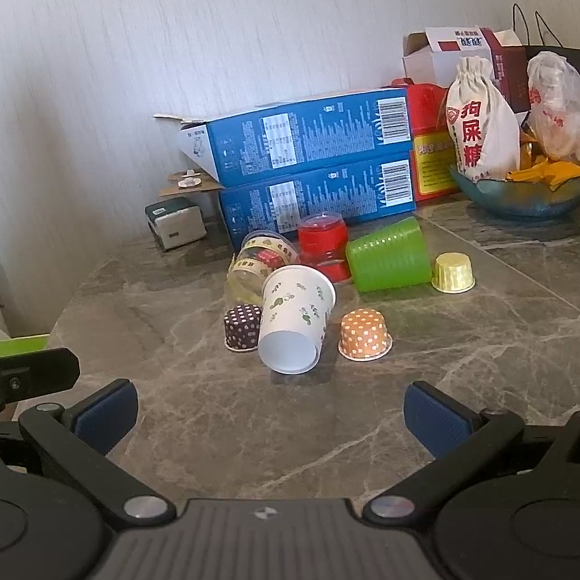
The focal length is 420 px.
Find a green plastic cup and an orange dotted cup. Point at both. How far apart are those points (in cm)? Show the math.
Green plastic cup: pixel (390, 258), depth: about 42.9 cm
Orange dotted cup: pixel (365, 339), depth: about 35.5 cm
Offset across the image: about 8.7 cm
Depth offset = 42.9 - 35.5 = 7.4 cm
Straight-line distance = sqrt(offset across the image^2 + depth offset^2) = sqrt(8.7^2 + 7.4^2) = 11.4 cm
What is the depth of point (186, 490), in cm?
26.9
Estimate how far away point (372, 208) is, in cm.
66.0
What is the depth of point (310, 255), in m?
0.490
